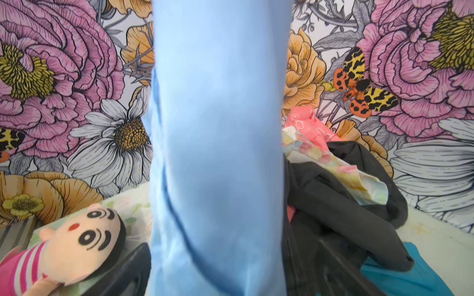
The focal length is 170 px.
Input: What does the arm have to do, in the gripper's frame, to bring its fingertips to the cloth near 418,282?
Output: 27cm right, 17cm down and 7cm forward.
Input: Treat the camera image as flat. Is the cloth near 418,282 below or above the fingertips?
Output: In the camera image, the cloth near 418,282 is below the fingertips.
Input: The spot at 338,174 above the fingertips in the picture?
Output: Yes.
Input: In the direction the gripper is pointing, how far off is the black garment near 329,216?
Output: It's 10cm.
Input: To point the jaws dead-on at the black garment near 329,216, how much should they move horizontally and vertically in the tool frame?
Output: It's 13cm right and 8cm down.
